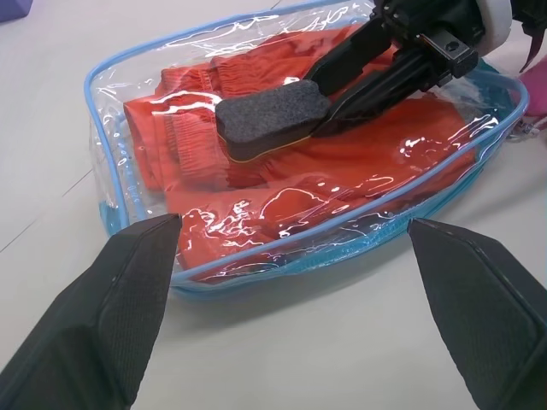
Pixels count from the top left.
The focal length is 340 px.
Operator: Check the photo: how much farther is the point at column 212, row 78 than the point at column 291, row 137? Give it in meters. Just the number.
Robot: 0.038
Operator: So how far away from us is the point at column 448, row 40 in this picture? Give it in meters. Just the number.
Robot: 0.165
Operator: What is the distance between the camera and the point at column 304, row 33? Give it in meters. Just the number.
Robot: 0.240
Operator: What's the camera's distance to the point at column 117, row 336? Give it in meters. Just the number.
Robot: 0.064
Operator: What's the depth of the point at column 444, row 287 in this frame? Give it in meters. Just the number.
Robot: 0.082
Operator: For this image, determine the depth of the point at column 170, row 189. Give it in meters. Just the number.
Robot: 0.195
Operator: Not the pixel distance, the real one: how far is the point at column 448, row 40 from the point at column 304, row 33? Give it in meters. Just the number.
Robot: 0.107
